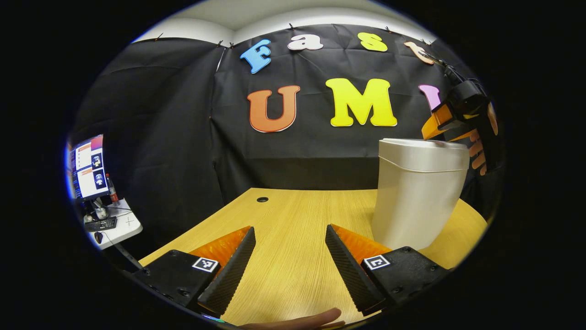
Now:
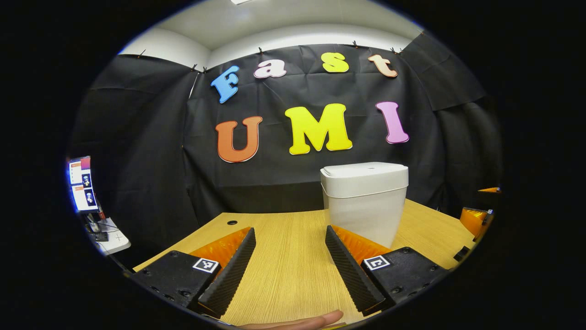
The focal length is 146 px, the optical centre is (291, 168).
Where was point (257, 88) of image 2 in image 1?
[292, 59]
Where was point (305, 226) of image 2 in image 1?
[345, 207]
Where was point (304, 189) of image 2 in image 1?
[346, 164]
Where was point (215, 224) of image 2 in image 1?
[243, 201]
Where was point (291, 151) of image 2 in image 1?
[332, 122]
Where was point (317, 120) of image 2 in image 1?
[361, 93]
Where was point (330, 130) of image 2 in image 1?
[375, 104]
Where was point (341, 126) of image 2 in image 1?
[386, 102]
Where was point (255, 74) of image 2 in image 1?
[289, 46]
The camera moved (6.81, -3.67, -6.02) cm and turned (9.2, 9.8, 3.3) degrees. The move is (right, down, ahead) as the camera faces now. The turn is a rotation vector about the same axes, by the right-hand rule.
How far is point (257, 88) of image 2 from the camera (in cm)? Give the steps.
Match in image 1: (292, 59)
Lens distortion: too large to triangulate
Estimated depth ≈ 73.3 cm
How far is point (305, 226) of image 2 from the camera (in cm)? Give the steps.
Match in image 1: (345, 207)
Lens distortion: too large to triangulate
Estimated depth ≈ 54.6 cm
